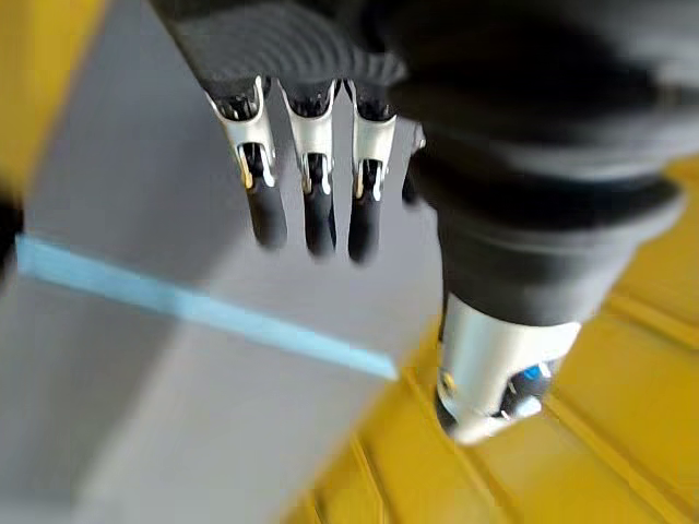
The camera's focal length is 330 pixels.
At what distance from the camera does pixel (445, 117) appear? A rough figure will do.
roughly 52 millimetres
i need the depth for pixel (273, 27)
A rough figure will do.
roughly 60 millimetres
Estimate the distance from the camera to pixel (457, 273). A rough figure will do.
roughly 76 millimetres
Distance between pixel (237, 83) and pixel (273, 27) please
A rough figure will do.
roughly 40 millimetres
Figure out whether pixel (417, 24) or pixel (237, 83) is nearer the camera.
pixel (417, 24)
Find the depth of pixel (560, 343). A rough figure will do.
roughly 79 millimetres
At what distance from the camera does pixel (358, 33) appear? A rough figure will do.
roughly 53 millimetres
Find the distance between pixel (445, 117) and pixel (417, 24). A rough figure will do.
roughly 13 millimetres
